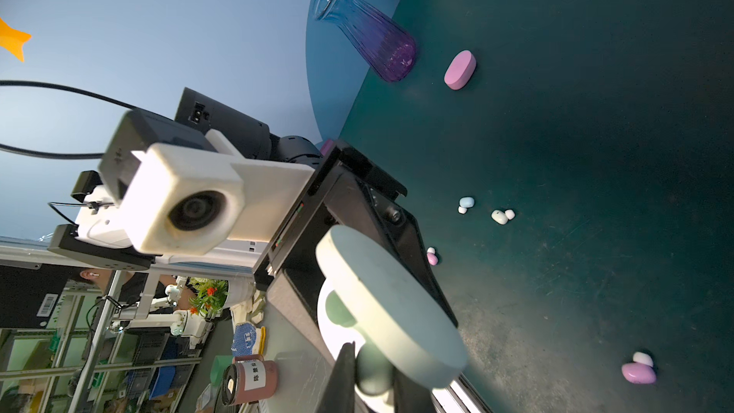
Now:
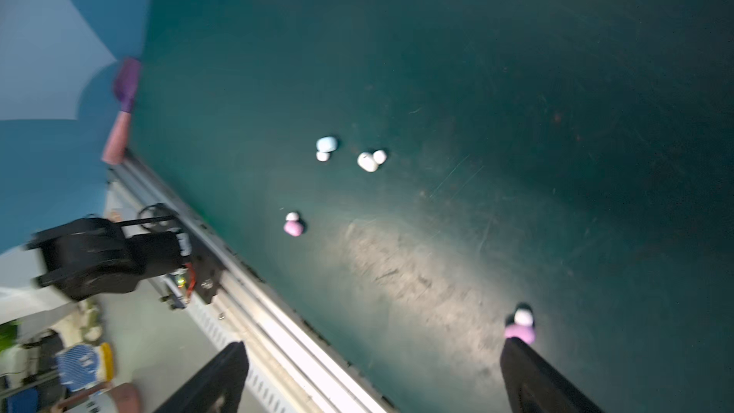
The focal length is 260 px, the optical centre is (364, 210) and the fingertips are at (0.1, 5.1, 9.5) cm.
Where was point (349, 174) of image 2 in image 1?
[481, 225]
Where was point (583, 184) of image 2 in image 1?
[702, 252]
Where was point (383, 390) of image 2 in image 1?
[496, 410]
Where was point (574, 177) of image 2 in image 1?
[692, 246]
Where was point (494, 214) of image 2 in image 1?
[612, 268]
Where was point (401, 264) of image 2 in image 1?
[521, 299]
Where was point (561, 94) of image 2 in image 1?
[676, 181]
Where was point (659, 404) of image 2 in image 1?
out of view
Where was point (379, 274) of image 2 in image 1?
[500, 304]
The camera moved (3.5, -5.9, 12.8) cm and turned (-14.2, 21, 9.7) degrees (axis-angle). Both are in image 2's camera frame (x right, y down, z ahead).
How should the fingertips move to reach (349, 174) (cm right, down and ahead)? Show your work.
Match in image 1: (481, 225)
Lens distortion: small
Corrected for the turn = (481, 225) rotated by (14.2, -21, -9.7) degrees = (376, 150)
Shift in x = 376 − 349 = 27 px
Pixels from centre = 376 − 364 = 12 px
Depth = (focal length × move right − pixels from centre × move ahead) / shift = (260 × 3.5 − 12 × 12.8) / 27 = (910 − 153.6) / 27 = 756.4 / 27 = 28.0 cm
Right of the camera ≈ -1.6 cm
Down from the camera ≈ -3.6 cm
From the fingertips = (right, down, depth) − fingertips = (-1.6, -3.6, 28.0) − (0.1, 5.1, 9.5) = (-1.7, -8.7, 18.5) cm
Between the fingers? no
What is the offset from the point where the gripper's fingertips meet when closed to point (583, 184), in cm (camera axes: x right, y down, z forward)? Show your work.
Match in image 1: (702, 252)
Lens distortion: small
Corrected for the turn = (702, 252) rotated by (14.2, -21, -9.7) degrees = (523, 149)
Shift in x = 523 − 583 = -60 px
Pixels from centre = 523 − 364 = 159 px
Depth = (focal length × move right − pixels from centre × move ahead) / shift = (260 × 3.5 − 159 × 12.8) / (-60) = (910 − 2035.2) / (-60) = -1125.2 / (-60) = 18.8 cm
Right of the camera ≈ 15.9 cm
Down from the camera ≈ -1.7 cm
From the fingertips = (right, down, depth) − fingertips = (15.9, -1.7, 18.8) − (0.1, 5.1, 9.5) = (15.8, -6.8, 9.3) cm
Between the fingers? no
